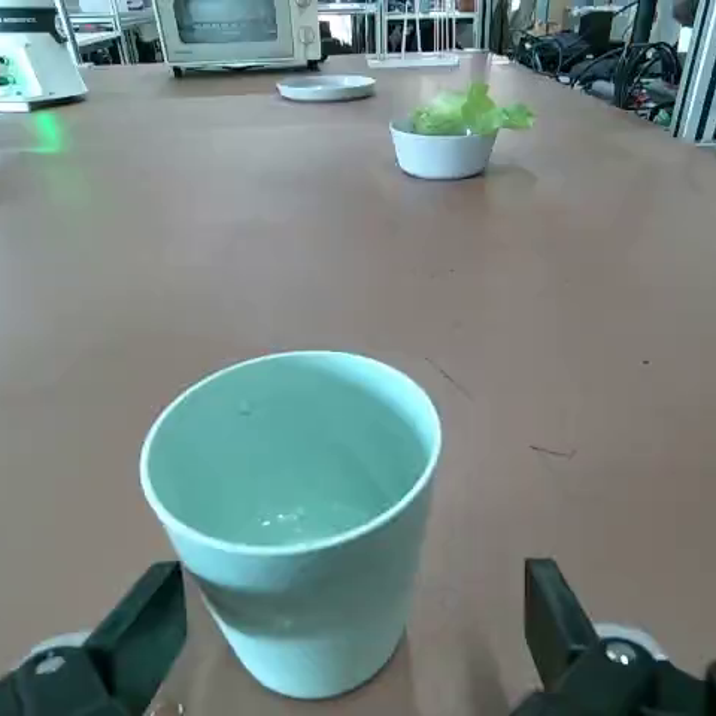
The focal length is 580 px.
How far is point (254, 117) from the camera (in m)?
0.93
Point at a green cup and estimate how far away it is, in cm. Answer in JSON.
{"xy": [294, 506], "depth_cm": 20.6}
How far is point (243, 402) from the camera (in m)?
0.18
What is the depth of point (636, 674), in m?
0.09
